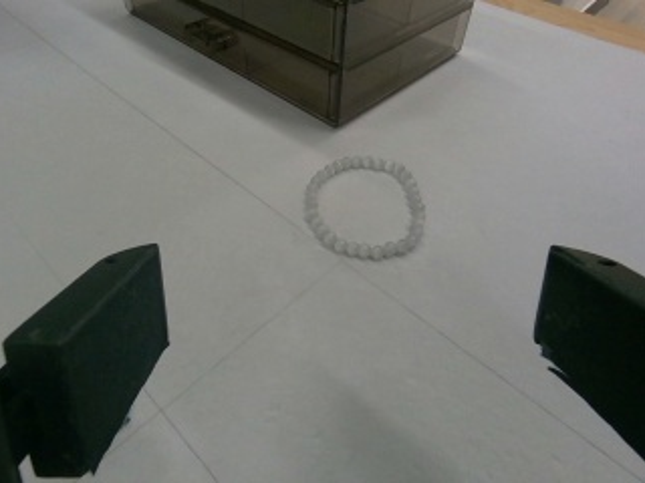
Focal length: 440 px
The scene depth at point (x=148, y=35) is 32.8 centimeters.
Between point (x=460, y=121) and point (x=466, y=280), the more distant from the lens is point (x=460, y=121).
From the viewpoint of this photo, point (x=69, y=274) is 18.3 centimeters away.
The distance separating point (x=303, y=369) and point (x=69, y=274) is roughly 10.9 centimeters.
The z-distance from the camera to point (x=303, y=369) is 15.8 centimeters.
